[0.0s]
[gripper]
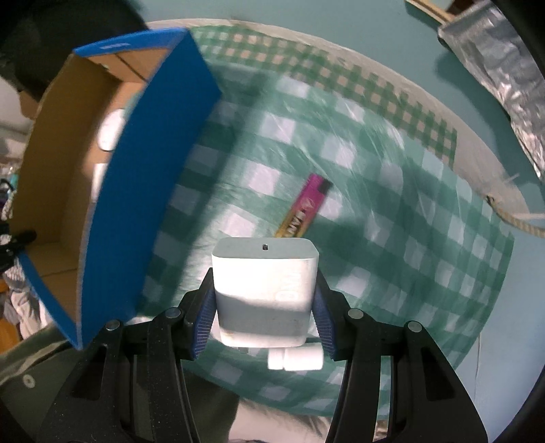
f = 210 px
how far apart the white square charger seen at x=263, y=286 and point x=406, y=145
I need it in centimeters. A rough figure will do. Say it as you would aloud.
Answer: twenty-three centimetres
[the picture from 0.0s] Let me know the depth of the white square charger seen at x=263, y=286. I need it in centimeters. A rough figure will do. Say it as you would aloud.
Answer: ten centimetres
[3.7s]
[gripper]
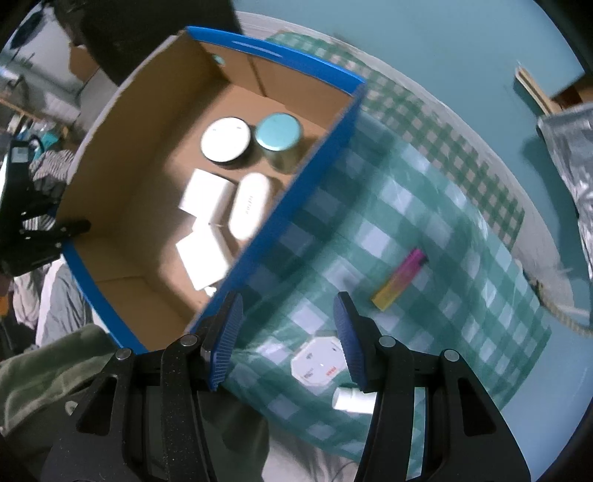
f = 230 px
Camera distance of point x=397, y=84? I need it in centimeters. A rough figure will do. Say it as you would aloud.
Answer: fifty-five centimetres
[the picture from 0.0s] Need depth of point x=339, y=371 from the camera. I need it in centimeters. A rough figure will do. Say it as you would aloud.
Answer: twenty-one centimetres
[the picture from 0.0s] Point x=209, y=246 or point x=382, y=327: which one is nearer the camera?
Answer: point x=382, y=327
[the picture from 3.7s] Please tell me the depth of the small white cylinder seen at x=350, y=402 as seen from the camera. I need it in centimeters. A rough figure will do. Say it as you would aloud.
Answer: twenty-one centimetres
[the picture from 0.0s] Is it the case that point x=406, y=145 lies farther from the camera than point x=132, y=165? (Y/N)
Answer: Y
